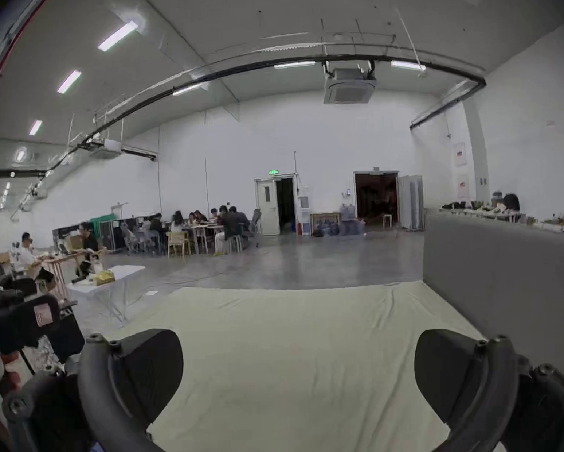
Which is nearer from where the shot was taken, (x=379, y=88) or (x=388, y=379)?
(x=388, y=379)

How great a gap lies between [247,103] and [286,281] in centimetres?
679.1

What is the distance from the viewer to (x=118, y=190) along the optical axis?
8.315m

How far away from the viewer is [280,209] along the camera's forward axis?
7509mm

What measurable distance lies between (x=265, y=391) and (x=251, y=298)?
2.702 feet

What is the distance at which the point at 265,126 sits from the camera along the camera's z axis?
6.949 meters

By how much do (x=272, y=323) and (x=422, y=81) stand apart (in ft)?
26.729

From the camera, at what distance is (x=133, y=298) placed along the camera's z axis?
8.257 ft

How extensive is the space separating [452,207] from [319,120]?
5143mm

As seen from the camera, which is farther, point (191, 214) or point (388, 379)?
point (191, 214)

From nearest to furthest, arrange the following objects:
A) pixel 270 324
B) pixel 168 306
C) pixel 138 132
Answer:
1. pixel 270 324
2. pixel 168 306
3. pixel 138 132

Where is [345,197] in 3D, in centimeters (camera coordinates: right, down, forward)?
(215.7, -99.7, 683.3)

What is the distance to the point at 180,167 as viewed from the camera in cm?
765.8

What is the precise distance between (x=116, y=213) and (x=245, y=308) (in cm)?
1082.2

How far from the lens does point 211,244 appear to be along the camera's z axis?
5871 millimetres

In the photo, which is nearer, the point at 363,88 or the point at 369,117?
the point at 363,88

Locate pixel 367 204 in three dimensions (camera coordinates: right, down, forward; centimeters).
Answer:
(309.6, -79.3, 705.0)

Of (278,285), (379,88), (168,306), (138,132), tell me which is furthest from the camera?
(138,132)

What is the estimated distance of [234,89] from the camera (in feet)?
19.808

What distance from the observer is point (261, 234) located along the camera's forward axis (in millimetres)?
7524

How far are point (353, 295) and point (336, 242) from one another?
4.371m

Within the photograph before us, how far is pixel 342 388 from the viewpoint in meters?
0.540

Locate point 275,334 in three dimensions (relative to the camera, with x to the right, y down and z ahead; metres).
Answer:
(-0.039, 0.532, 0.933)
